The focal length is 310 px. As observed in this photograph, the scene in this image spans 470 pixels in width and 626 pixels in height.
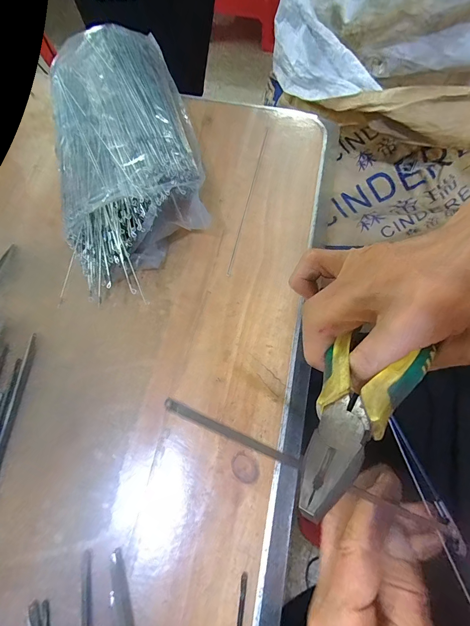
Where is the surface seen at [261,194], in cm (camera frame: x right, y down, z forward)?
(2.5, -11.2, 28.9)

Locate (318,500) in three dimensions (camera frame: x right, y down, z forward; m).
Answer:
(0.033, 0.074, 0.121)

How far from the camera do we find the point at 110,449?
0.727 ft

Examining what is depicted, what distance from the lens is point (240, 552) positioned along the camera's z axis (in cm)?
20.4

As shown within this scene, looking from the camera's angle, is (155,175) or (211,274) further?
(211,274)

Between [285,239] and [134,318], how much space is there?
14.7cm

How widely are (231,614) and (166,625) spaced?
0.041 metres

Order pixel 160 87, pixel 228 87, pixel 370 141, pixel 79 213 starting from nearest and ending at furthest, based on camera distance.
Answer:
pixel 79 213, pixel 160 87, pixel 370 141, pixel 228 87

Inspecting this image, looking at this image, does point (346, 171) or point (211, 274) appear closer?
point (211, 274)

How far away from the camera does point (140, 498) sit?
0.213m

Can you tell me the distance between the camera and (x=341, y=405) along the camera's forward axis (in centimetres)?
15.0

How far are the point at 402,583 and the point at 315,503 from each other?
0.087 m

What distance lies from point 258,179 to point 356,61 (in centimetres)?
18.0

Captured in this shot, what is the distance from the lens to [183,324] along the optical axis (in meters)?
0.250

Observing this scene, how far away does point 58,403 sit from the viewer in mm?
230

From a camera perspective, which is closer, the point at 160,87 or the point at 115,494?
the point at 115,494

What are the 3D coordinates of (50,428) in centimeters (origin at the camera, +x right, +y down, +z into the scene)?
(-13.5, 8.4, 22.5)

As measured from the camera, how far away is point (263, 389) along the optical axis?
235 mm

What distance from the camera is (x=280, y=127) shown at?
1.020ft

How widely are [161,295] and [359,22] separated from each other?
19.81 inches

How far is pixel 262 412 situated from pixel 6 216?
288mm

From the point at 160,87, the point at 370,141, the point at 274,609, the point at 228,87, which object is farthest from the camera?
the point at 228,87

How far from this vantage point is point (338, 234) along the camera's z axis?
55.2cm
